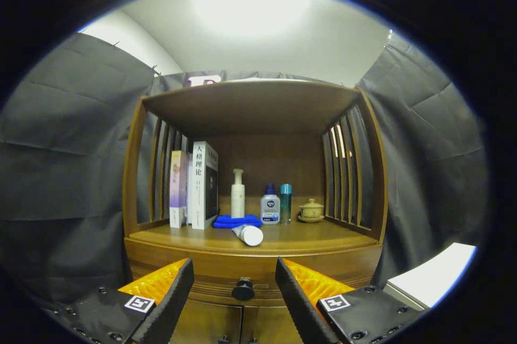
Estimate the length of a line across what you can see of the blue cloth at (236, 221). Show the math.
Physical size ≈ 13.2 cm
Edge pixels: (214, 221), (261, 221)
Size in pixels = 261 - 214 = 47 px
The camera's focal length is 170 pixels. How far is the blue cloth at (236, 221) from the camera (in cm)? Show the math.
Distance = focal length × physical size / size in pixels = 170 × 13.2 / 47 = 47.7 cm
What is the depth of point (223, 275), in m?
0.272
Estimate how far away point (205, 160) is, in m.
0.447
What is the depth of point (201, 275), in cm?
27.7
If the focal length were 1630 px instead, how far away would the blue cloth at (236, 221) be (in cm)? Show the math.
Distance = focal length × physical size / size in pixels = 1630 × 13.2 / 47 = 457.8 cm
